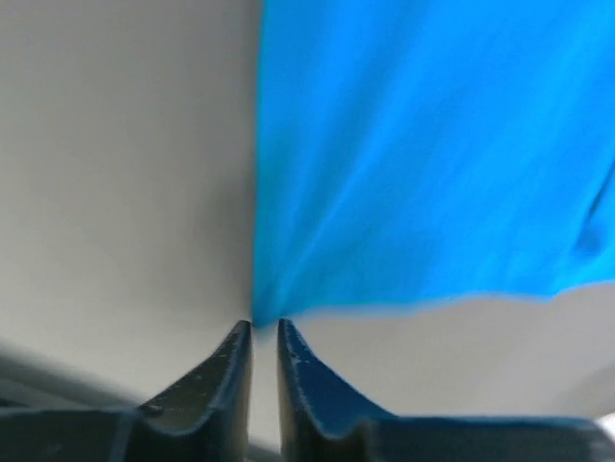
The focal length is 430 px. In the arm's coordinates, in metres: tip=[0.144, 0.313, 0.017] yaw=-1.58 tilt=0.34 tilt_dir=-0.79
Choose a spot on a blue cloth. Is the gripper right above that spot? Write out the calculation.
Blue cloth: pixel (417, 143)
Spot straight below the gripper: (257, 306)
Offset right in the image ≈ 0.048 m
Offset up in the image ≈ 0.059 m
Image right, in the arm's axes = (cos(yaw), sin(yaw)) = (cos(-1.58), sin(-1.58)) = (-0.009, -1.000)
Image up, in the arm's axes = (-sin(yaw), cos(yaw)) = (1.000, -0.009)
Move = offset right × image right + offset up × image up = 0.048 × (-0.009, -1.000) + 0.059 × (1.000, -0.009) = (0.059, -0.049) m
Target = tip + move = (0.144, 0.313) + (0.059, -0.049) = (0.203, 0.264) m
Distance to move = √(0.059² + (-0.049)²) = 0.077 m
Lined up (within 0.02 m)? 0.077 ≥ 0.02, so no
